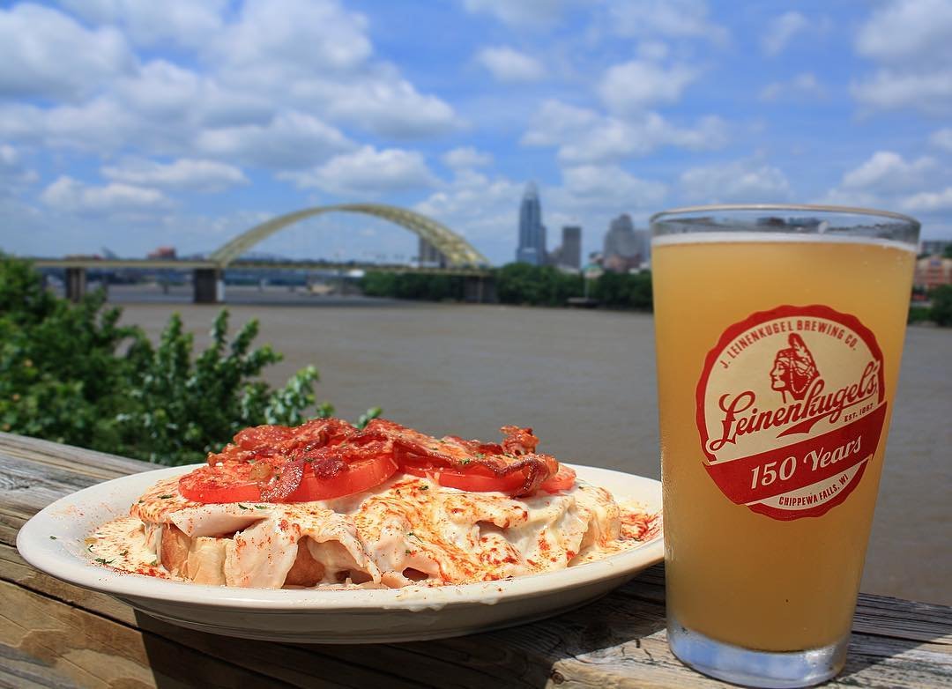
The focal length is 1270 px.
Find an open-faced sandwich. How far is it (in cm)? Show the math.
Position in the image: (368, 514)
Endpoints: (92, 537), (654, 514)
Apparent size = sqrt((654 - 92)^2 + (537 - 514)^2) = 562 px
Real size: about 23.7 cm
Distance from the camera = focal length * real size / apparent size = 1270 * 23.7 / 562 = 53.6 cm
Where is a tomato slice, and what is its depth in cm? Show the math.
Position in the image: (266, 475)
Endpoints: (179, 488), (394, 473)
Apparent size = sqrt((394 - 179)^2 + (488 - 473)^2) = 216 px
Real size: about 9.2 cm
Distance from the camera = focal length * real size / apparent size = 1270 * 9.2 / 216 = 54.1 cm
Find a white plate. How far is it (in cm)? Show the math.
Position in the image: (325, 604)
Endpoints: (21, 552), (654, 561)
Apparent size = sqrt((654 - 21)^2 + (561 - 552)^2) = 633 px
Real size: about 23.2 cm
Distance from the camera = focal length * real size / apparent size = 1270 * 23.2 / 633 = 46.5 cm
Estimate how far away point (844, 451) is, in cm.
42.9
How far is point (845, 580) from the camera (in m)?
0.441
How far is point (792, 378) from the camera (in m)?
0.421
